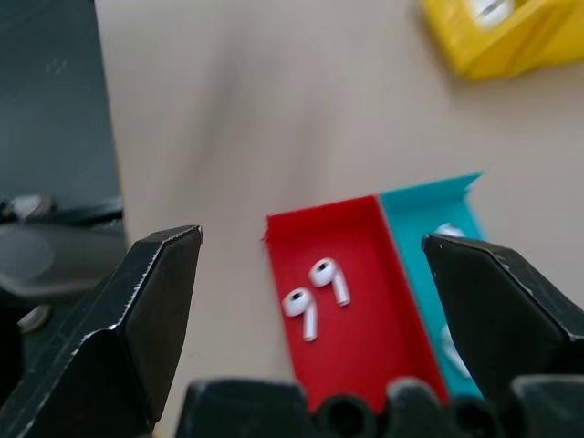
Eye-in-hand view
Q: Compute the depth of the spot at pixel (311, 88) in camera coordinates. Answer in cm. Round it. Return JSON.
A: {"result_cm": 30}
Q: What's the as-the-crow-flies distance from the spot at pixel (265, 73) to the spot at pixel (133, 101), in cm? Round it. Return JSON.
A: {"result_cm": 11}
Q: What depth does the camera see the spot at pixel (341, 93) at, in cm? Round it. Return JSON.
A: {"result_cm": 29}
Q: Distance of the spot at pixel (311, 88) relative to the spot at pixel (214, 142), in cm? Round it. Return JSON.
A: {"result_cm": 9}
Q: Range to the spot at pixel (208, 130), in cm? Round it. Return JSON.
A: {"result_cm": 28}
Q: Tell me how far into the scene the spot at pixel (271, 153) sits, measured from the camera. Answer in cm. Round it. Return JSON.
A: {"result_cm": 27}
